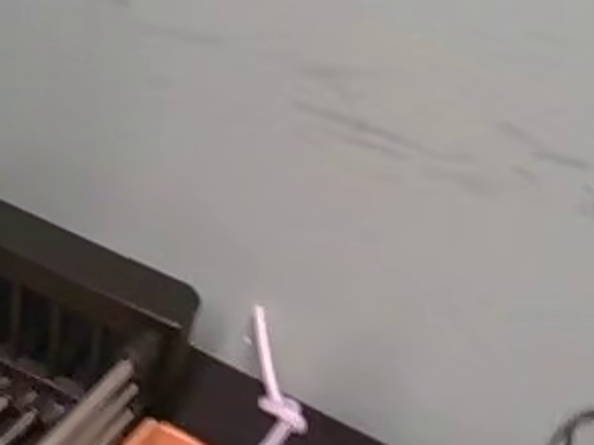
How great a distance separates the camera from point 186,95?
41.3 centimetres

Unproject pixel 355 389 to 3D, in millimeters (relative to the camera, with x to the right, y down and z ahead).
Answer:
(32, 93, 437)

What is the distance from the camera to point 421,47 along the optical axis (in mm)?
356

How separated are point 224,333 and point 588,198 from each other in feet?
0.705

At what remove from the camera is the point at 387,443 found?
0.441 metres

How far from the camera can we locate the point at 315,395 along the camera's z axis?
1.472 ft

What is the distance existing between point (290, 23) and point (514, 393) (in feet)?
0.700

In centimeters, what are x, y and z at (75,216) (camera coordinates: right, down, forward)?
(-13.4, -0.3, 47.5)

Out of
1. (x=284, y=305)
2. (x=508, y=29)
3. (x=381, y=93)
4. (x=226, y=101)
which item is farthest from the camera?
(x=284, y=305)

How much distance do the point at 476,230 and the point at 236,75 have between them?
0.139 metres

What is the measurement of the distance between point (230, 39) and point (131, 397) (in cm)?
17.8

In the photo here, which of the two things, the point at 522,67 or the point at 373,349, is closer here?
the point at 522,67

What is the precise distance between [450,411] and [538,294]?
85 millimetres

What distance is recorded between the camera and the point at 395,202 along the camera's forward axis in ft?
1.271

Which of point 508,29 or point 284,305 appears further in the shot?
point 284,305

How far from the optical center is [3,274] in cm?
36.1

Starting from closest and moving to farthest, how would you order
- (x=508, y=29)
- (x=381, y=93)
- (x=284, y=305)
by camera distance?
(x=508, y=29) < (x=381, y=93) < (x=284, y=305)

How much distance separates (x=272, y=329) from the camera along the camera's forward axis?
444mm

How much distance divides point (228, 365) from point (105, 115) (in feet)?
0.515

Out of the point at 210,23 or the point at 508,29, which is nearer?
the point at 508,29

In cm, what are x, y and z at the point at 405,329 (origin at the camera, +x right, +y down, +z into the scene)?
(5.6, 5.5, 41.1)

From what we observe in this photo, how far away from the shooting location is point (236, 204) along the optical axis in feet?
1.393

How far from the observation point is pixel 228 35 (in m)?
0.391
